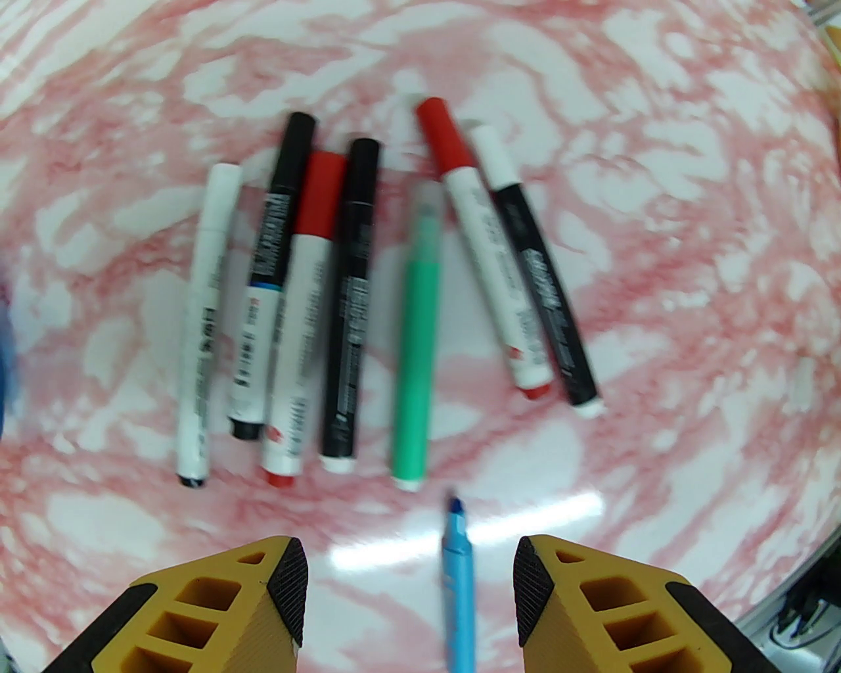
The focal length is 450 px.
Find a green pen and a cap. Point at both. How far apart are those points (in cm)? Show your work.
Green pen: pixel (416, 372), depth: about 18.2 cm
Cap: pixel (451, 155), depth: about 18.3 cm
Gap in the image plane: about 9.6 cm
Depth gap = 18.3 - 18.2 = 0.1 cm
Total distance = sqrt(gap in the image plane^2 + depth gap^2) = sqrt(9.6^2 + 0.1^2) = 9.6 cm
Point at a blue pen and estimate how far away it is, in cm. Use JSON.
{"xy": [460, 604], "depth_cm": 18.7}
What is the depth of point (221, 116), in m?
0.18
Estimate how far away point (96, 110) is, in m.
0.17
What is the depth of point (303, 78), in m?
0.19
